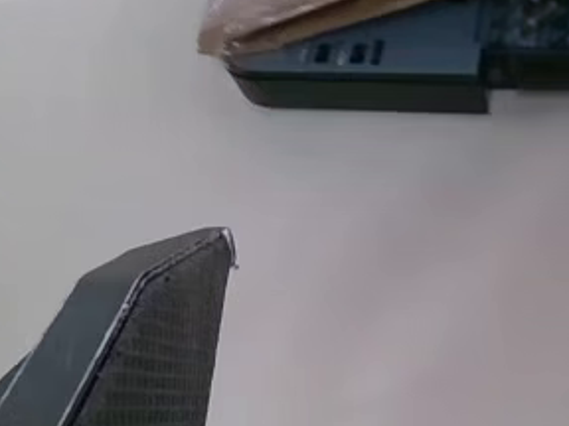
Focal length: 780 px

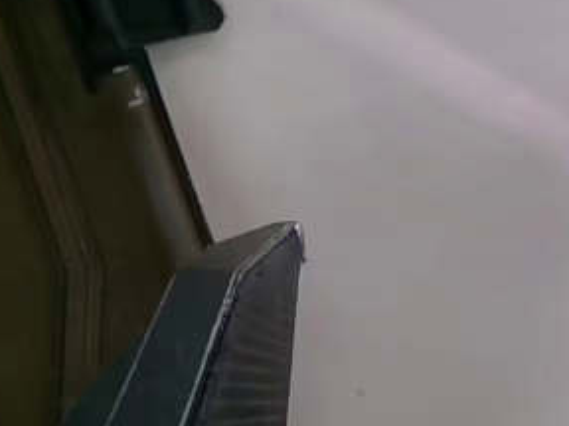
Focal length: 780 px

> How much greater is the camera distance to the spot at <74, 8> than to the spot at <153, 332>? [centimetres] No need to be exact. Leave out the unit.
9
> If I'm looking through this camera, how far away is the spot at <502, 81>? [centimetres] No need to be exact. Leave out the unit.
19
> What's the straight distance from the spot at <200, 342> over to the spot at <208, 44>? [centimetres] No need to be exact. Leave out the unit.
11
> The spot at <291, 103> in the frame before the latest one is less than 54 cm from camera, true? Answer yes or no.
yes
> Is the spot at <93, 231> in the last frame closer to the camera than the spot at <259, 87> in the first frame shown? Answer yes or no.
yes
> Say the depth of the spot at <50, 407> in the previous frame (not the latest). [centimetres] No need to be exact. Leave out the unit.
6
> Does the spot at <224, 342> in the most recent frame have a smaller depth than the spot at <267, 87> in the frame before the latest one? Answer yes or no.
yes
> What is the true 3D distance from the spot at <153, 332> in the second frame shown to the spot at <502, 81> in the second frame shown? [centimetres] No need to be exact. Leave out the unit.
14
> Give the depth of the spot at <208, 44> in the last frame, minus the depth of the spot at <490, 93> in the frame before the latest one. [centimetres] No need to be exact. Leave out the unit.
-4
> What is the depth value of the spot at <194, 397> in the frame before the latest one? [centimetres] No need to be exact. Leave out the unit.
9
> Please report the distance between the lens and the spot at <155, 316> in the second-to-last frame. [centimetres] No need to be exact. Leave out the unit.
8
